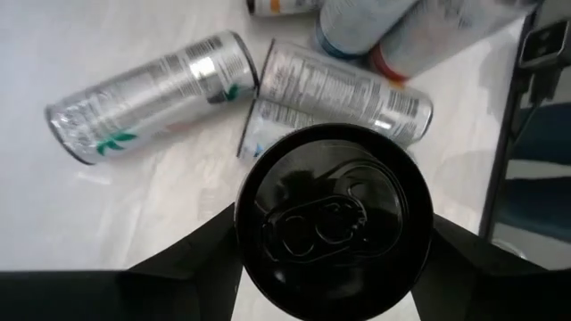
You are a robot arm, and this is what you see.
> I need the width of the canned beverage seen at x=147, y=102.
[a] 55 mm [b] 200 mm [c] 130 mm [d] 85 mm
[a] 55 mm
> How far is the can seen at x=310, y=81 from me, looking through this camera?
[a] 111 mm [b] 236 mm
[b] 236 mm
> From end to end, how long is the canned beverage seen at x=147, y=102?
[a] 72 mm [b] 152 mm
[b] 152 mm
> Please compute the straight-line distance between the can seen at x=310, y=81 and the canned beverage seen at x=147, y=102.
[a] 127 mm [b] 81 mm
[a] 127 mm
